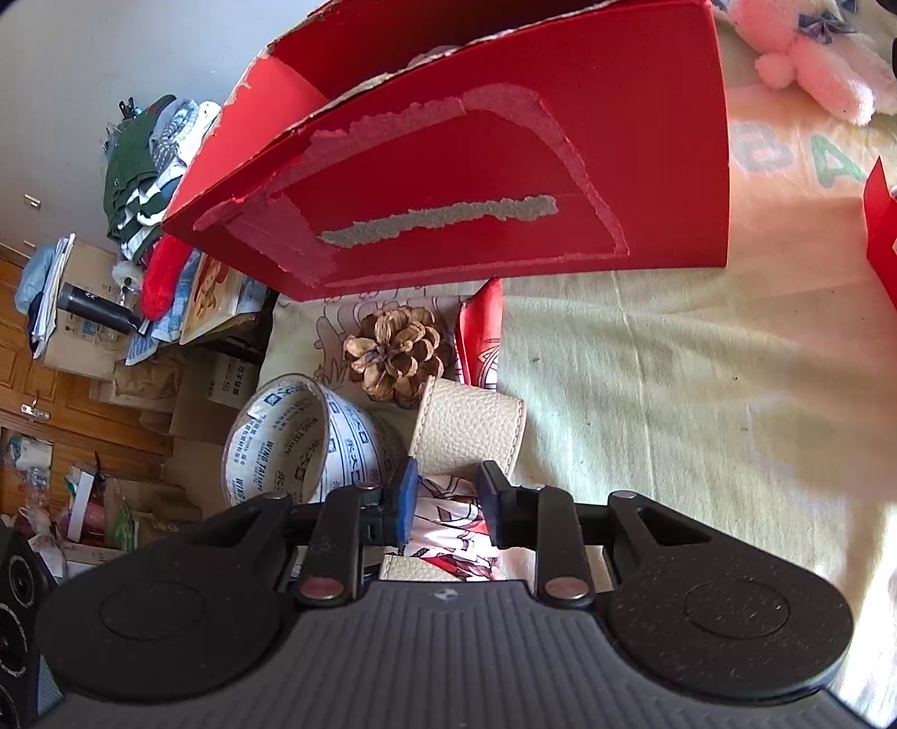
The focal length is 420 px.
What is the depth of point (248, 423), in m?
0.208
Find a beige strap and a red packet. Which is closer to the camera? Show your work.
Beige strap: at (465, 426), depth: about 14.5 cm
Red packet: at (477, 330), depth: about 19.6 cm
Comparison: 14.5 < 19.6
Closer to the camera: beige strap
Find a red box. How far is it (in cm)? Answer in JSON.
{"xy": [565, 140], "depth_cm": 11.2}
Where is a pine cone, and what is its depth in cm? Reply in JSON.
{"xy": [400, 345], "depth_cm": 19.5}
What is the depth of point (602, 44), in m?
0.075
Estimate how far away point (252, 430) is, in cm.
21.2
